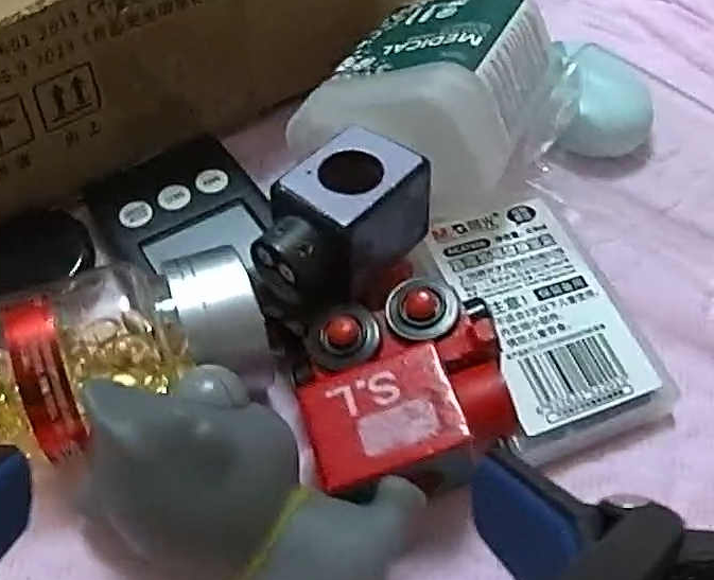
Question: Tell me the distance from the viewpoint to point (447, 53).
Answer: Around 8.9 inches.

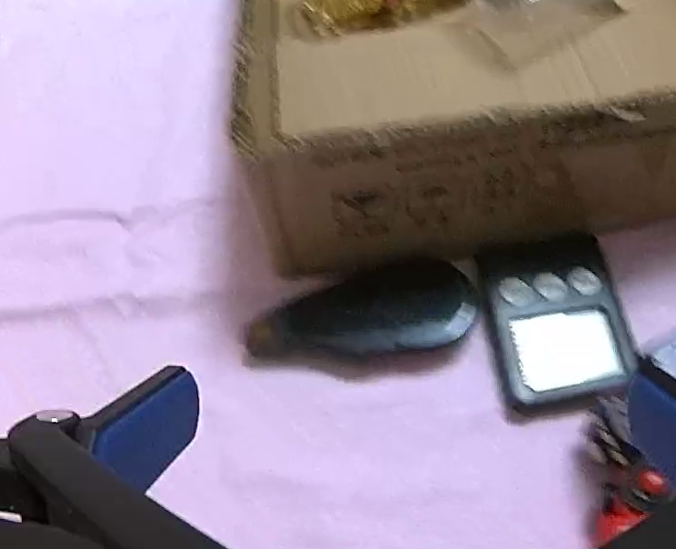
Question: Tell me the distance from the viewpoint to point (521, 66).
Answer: Around 11.9 inches.

